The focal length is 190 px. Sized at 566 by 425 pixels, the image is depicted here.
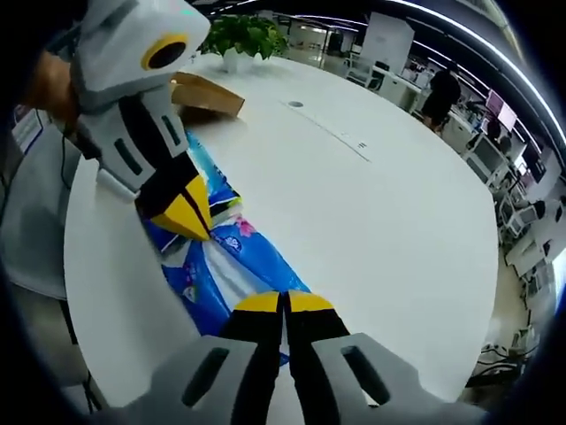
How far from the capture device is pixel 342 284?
179 mm

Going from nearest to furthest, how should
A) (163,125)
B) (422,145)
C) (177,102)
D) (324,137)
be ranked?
(163,125) → (177,102) → (324,137) → (422,145)

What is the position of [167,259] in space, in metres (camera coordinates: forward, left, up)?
(0.169, 0.126, -0.055)

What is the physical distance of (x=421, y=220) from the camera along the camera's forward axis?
0.249 meters

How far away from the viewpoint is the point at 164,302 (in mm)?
142

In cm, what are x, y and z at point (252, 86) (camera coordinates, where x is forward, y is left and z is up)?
(50.9, 10.2, 40.2)

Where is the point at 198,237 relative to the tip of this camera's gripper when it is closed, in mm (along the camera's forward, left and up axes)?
(3, 76, 33)

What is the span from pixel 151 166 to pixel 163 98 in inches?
2.26

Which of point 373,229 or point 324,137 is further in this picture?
point 324,137

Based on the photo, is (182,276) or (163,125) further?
(182,276)

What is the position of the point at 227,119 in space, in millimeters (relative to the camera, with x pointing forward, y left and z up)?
(354, 120, 193)

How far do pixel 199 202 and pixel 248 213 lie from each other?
9.2 cm

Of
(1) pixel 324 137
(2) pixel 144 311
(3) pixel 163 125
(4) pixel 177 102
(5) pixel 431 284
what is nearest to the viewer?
(3) pixel 163 125

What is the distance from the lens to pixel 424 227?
0.240 meters

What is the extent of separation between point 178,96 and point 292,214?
259 millimetres

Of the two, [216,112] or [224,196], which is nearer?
[224,196]

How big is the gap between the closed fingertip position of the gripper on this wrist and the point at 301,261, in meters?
0.064

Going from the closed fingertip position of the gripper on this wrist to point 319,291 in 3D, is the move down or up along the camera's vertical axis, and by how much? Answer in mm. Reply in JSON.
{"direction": "down", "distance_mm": 28}

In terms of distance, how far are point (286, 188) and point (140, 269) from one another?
214mm

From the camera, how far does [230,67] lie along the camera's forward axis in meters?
0.605

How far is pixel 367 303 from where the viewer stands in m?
0.168

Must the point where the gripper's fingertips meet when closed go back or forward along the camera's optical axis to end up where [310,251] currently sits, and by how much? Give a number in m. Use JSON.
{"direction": "forward", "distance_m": 0.072}

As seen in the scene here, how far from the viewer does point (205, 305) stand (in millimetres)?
113

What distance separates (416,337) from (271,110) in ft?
1.650

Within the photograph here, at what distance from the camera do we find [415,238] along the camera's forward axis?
0.741 ft

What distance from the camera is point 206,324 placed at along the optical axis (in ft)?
0.358

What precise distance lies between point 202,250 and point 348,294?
0.150 m
